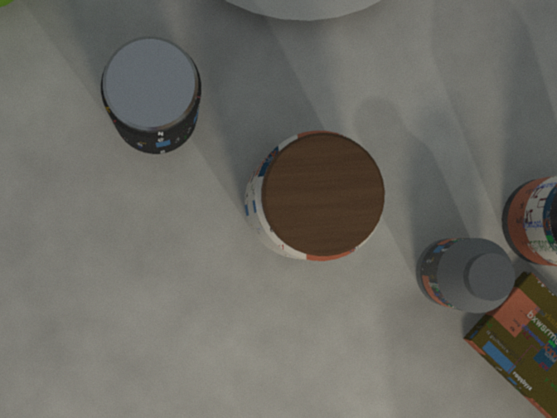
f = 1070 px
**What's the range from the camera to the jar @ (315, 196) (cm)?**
Its depth is about 64.2 cm.

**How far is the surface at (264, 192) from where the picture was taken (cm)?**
Looks like 64.0 cm.

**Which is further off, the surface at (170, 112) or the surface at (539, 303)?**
Probably the surface at (539, 303).

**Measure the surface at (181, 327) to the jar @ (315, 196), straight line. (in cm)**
roughly 17.4 cm

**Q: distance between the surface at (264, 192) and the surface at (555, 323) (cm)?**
Around 25.8 cm, point to point.

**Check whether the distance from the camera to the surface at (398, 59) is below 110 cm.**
Yes

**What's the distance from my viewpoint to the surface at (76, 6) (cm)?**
Roughly 75.8 cm from the viewpoint.

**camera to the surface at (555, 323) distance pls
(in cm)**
It's about 76.3 cm away.

